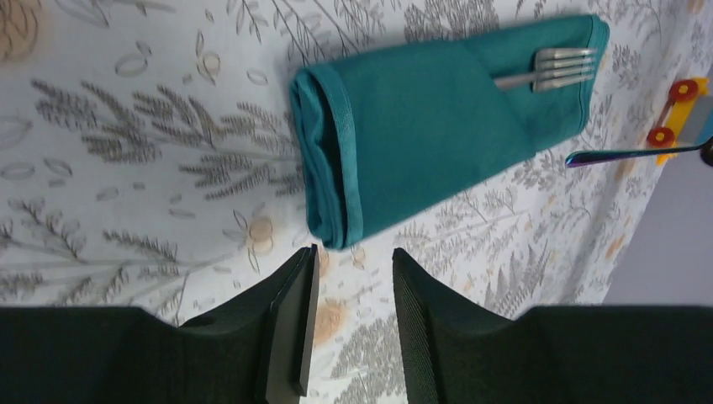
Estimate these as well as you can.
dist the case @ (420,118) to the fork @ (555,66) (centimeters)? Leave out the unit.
13.5
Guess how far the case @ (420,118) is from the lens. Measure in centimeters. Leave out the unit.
16.3
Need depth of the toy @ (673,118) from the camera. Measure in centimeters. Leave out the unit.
47.9
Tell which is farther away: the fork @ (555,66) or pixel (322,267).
fork @ (555,66)
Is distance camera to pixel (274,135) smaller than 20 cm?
Yes
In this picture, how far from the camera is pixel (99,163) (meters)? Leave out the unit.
0.109
